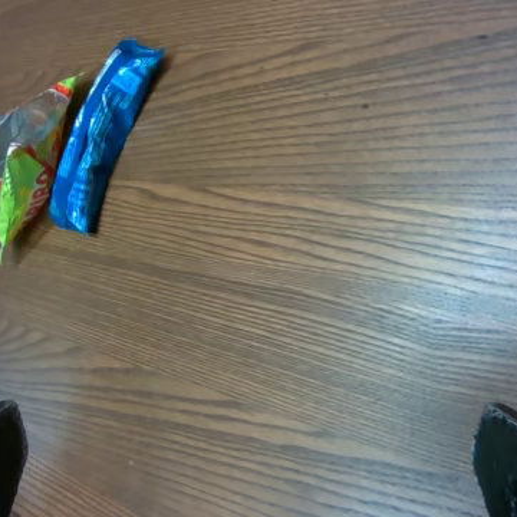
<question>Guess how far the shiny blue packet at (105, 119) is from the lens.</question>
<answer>Around 42.4 centimeters.</answer>
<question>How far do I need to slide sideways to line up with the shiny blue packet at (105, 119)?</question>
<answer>13.2 centimeters to the left.</answer>
